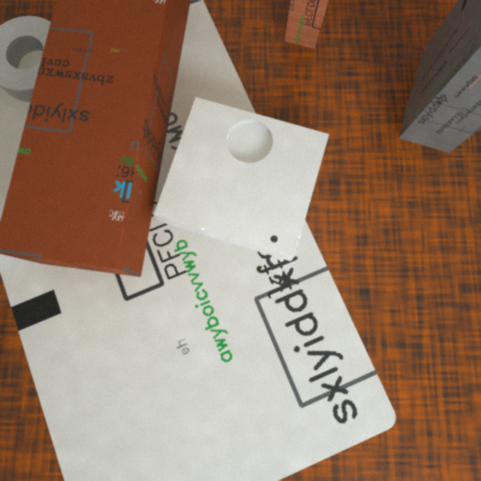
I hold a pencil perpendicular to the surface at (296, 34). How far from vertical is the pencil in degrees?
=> 90°
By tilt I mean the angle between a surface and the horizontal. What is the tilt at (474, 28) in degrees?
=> 90°
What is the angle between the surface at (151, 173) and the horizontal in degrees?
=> 90°
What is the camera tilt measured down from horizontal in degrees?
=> 79°
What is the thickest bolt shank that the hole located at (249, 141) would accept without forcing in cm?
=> 4 cm
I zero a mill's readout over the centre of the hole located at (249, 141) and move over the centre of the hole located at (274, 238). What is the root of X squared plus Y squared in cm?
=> 8 cm
